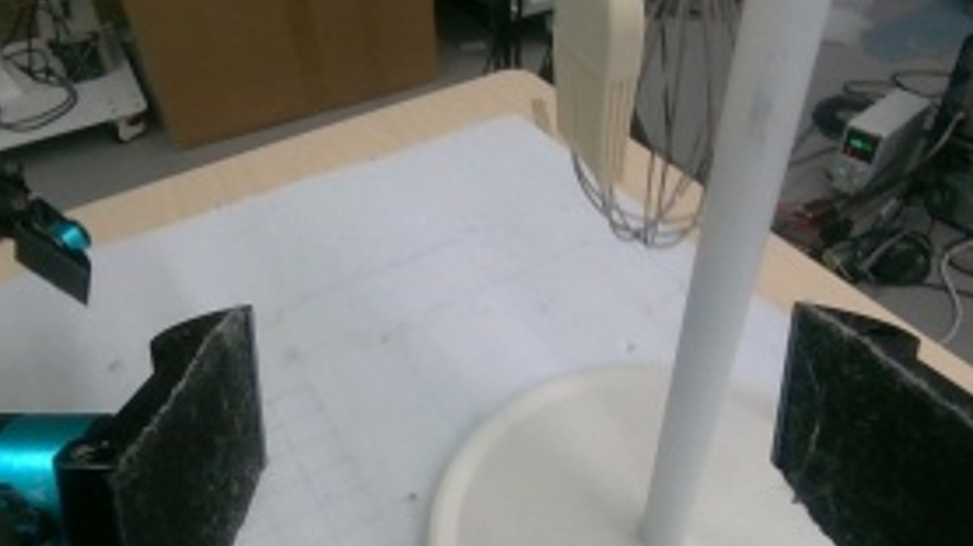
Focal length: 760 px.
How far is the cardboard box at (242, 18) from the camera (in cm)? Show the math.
Real span ≈ 73.1 cm
Edges: (133, 27), (433, 3)
Apparent span = √((433 − 133)² + (27 − 3)²) = 301 px
Distance = focal length × real span / apparent span = 760 × 73.1 / 301 = 184.6 cm
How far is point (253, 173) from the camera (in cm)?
63.2
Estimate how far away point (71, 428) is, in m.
0.076
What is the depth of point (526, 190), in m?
0.559
